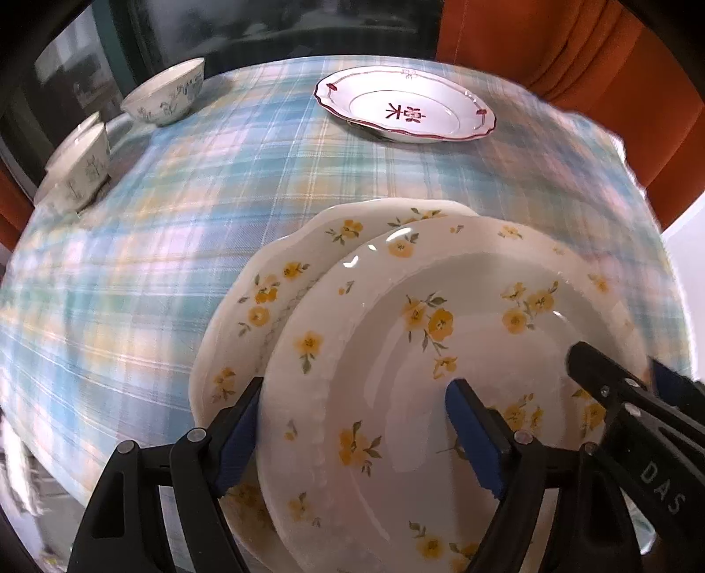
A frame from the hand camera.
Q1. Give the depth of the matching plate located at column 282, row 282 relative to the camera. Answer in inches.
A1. About 4.9 inches from the camera.

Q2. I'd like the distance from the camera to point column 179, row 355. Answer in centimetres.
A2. Approximately 13.7 centimetres.

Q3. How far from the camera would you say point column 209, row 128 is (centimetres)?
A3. Maybe 22.0 centimetres.

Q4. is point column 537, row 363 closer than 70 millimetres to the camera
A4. no

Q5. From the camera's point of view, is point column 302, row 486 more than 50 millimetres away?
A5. yes

